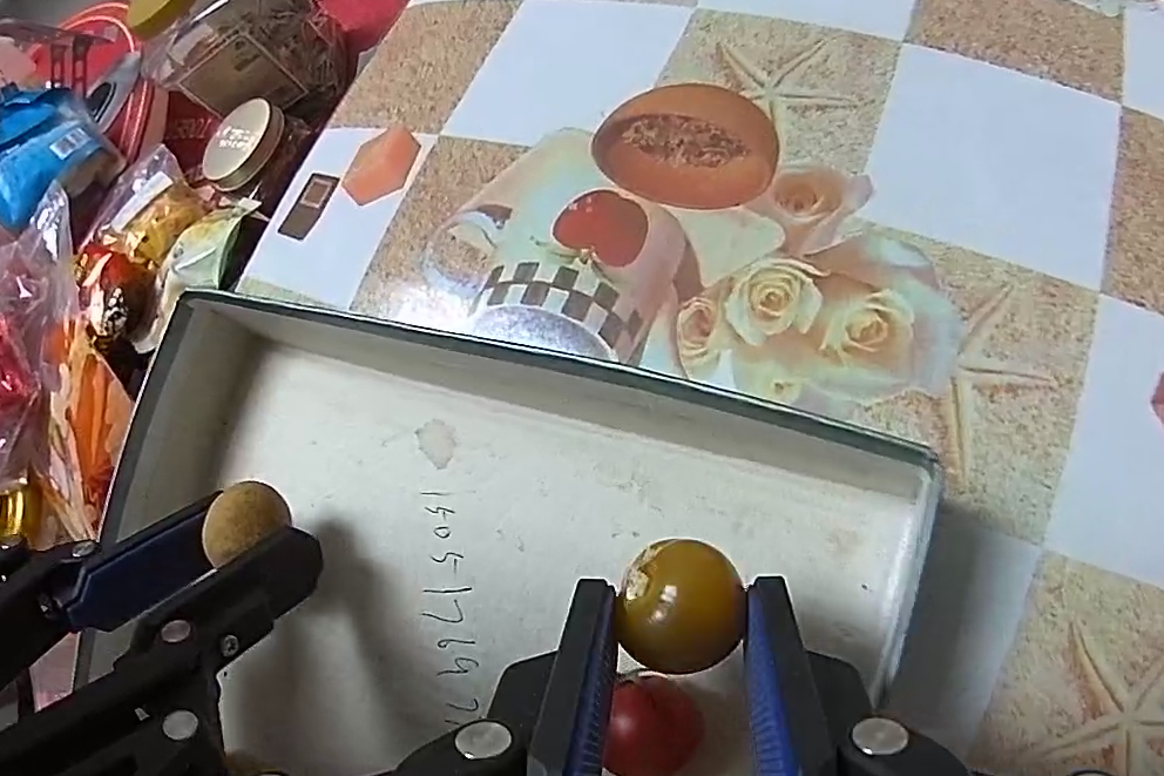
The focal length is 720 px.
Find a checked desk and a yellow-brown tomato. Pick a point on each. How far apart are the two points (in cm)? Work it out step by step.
Checked desk: at (986, 6), depth ≈ 17.9 cm
Yellow-brown tomato: at (677, 605), depth ≈ 11.1 cm
Offset in the image plane ≈ 18.1 cm
Depth offset = 17.9 - 11.1 = 6.8 cm
Straight-line distance = sqrt(offset in the image plane^2 + depth offset^2) = sqrt(18.1^2 + 6.8^2) = 19.3 cm
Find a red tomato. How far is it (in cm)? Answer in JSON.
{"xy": [651, 726], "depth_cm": 12.9}
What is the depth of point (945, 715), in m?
0.137
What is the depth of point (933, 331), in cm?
15.9
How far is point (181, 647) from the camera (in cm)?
11.1
